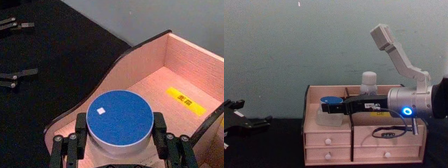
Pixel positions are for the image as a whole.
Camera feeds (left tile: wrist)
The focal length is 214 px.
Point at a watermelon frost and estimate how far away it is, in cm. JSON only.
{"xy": [119, 122], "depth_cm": 14.5}
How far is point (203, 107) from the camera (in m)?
0.241
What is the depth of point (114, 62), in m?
0.238
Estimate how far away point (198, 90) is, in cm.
26.3
